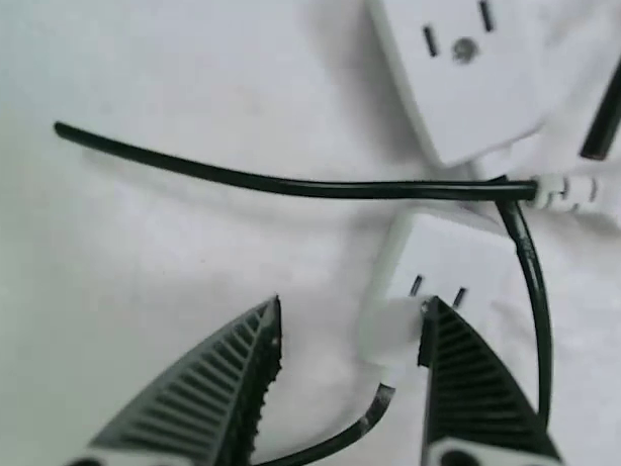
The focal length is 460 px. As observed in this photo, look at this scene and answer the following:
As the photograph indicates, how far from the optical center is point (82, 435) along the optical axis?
0.166 metres

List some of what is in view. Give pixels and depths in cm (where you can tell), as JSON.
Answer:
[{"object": "black cable", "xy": [289, 185]}, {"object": "outlet", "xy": [455, 70], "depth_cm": 10.0}]

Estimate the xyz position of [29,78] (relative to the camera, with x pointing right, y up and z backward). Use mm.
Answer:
(-70, 39, -114)

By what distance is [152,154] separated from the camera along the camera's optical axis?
11.8cm

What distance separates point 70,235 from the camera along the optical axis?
13.2cm

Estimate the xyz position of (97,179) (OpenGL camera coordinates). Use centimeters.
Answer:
(-5.8, 1.5, -12.5)

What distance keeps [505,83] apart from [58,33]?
4.12 inches

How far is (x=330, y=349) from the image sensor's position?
0.148 metres

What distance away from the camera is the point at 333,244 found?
13.2 cm

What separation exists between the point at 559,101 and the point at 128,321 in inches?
5.37

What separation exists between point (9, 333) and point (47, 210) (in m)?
0.048

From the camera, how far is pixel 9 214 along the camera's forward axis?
12.9 centimetres

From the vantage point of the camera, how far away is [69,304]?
5.60 inches

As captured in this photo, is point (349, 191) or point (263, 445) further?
point (263, 445)

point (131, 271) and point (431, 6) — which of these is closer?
point (431, 6)

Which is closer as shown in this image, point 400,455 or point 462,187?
point 462,187

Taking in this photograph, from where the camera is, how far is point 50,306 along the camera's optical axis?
0.142m

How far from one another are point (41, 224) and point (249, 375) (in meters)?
0.079
